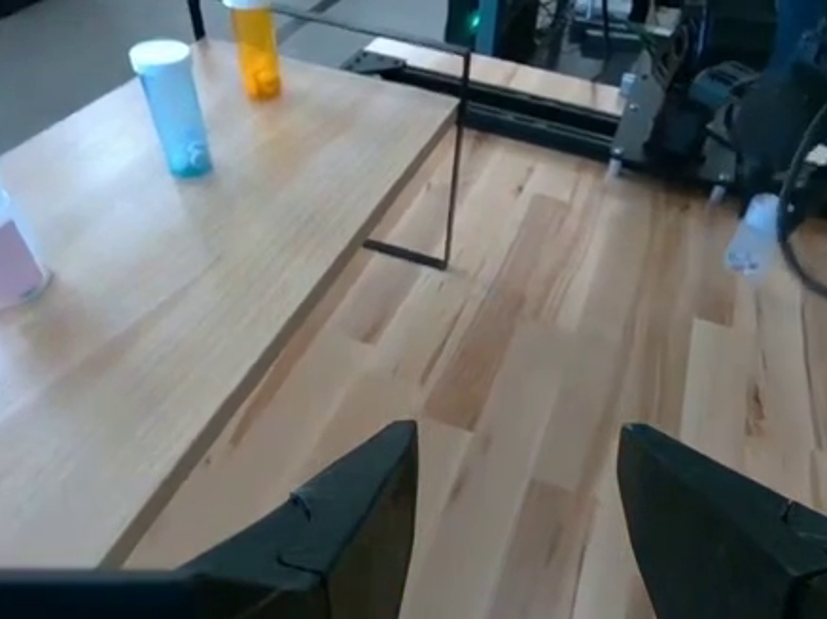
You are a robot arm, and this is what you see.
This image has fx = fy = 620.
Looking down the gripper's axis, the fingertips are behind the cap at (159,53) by 8.6 inches.
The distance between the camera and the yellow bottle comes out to 14.6 inches.
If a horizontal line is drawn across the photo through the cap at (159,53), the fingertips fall below it.
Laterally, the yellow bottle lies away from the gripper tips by 5.5 inches left.
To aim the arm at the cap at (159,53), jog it 6.2 inches left and 3.4 inches up.
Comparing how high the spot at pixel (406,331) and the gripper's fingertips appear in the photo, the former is higher.
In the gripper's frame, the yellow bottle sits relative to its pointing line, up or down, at 3.6 inches up.
